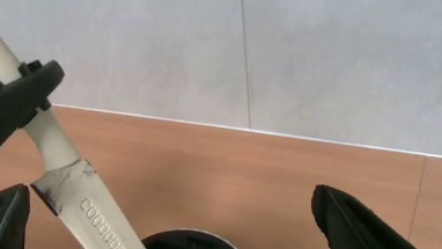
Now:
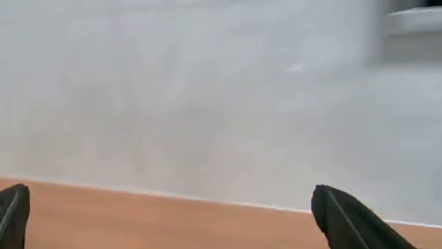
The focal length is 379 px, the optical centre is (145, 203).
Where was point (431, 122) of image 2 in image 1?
out of view
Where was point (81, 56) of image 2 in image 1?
out of view
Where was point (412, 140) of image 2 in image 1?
out of view
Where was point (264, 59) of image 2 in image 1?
out of view
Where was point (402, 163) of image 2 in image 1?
out of view
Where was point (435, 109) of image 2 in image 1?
out of view
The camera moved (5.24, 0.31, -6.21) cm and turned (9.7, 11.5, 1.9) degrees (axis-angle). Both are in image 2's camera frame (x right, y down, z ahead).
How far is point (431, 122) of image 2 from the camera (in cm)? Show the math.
Match in image 1: out of view, so can't triangulate
Depth by eye ≈ 58.5 cm
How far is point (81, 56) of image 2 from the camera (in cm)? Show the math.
Match in image 1: out of view, so can't triangulate
Depth by eye ≈ 74.9 cm
